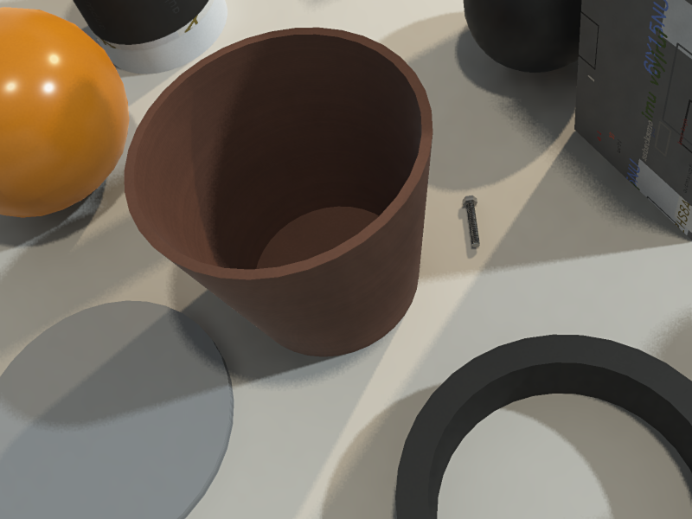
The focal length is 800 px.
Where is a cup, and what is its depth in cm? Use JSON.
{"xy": [291, 183], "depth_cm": 29.2}
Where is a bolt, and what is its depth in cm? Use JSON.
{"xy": [472, 220], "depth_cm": 28.8}
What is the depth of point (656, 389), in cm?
22.3
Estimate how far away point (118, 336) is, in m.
0.29
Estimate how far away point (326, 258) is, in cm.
20.3
